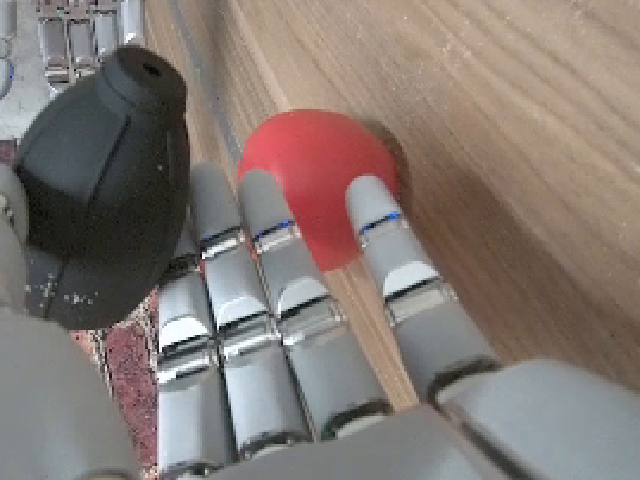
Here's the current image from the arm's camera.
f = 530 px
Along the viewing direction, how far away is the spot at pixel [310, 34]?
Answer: 354 millimetres from the camera.
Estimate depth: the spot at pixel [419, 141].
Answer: The camera is 266 millimetres from the spot at pixel [419, 141].
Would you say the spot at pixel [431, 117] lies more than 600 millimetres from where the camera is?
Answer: no
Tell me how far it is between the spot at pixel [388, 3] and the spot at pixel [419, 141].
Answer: Best guess: 67 millimetres.
